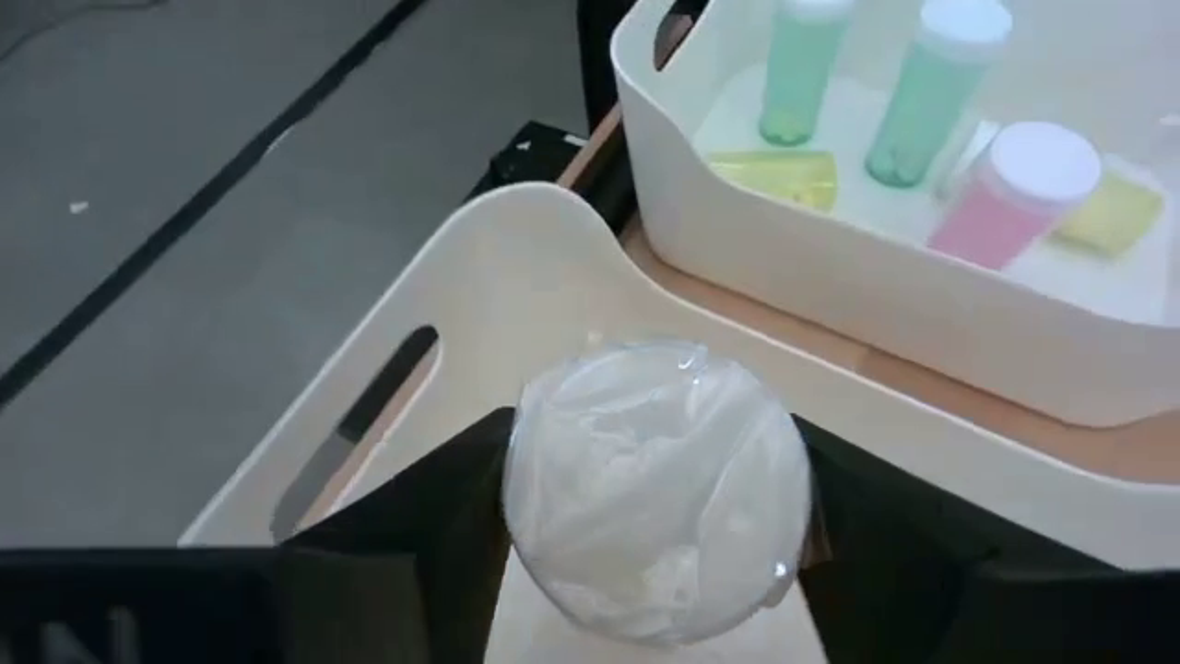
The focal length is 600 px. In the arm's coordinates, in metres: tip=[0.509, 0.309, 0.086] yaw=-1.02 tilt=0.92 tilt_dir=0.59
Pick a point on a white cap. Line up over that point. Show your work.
White cap: at (965, 28)
Spot straight below the gripper: (650, 442)
Gap right in the image ≈ 0.103 m
Gap up in the image ≈ 0.136 m
Image right, in the arm's axes = (cos(yaw), sin(yaw)) = (cos(-1.02), sin(-1.02)) = (0.523, -0.852)
Image up, in the arm's axes = (-sin(yaw), cos(yaw)) = (0.852, 0.523)
Move = gap right × image right + gap up × image up = 0.103 × (0.523, -0.852) + 0.136 × (0.852, 0.523) = (0.170, -0.017) m
New position = tip + move = (0.509, 0.309) + (0.170, -0.017) = (0.679, 0.292) m
Distance to move = √(0.170² + (-0.017)²) = 0.171 m
Lined up before moving (within 0.02 m)? 0.171 ≥ 0.02, so no
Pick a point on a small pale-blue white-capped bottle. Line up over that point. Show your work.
Small pale-blue white-capped bottle: at (793, 48)
Spot straight below the gripper: (650, 442)
Gap right in the image ≈ 0.061 m
Gap up in the image ≈ 0.162 m
Image right, in the arm's axes = (cos(yaw), sin(yaw)) = (cos(-1.02), sin(-1.02)) = (0.523, -0.852)
Image up, in the arm's axes = (-sin(yaw), cos(yaw)) = (0.852, 0.523)
Move = gap right × image right + gap up × image up = 0.061 × (0.523, -0.852) + 0.162 × (0.852, 0.523) = (0.170, 0.033) m
New position = tip + move = (0.509, 0.309) + (0.170, 0.033) = (0.679, 0.342) m
Distance to move = √(0.170² + 0.033²) = 0.173 m
Lined up before moving (within 0.02 m)? 0.173 ≥ 0.02, so no
